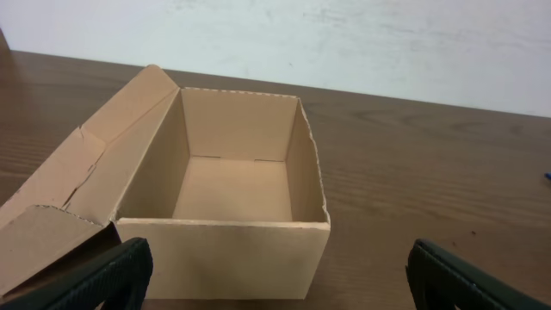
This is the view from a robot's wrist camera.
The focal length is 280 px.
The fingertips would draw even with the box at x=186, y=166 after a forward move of 24 cm.
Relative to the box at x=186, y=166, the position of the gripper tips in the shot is lower.
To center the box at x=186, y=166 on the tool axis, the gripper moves 11 cm left and 9 cm down.
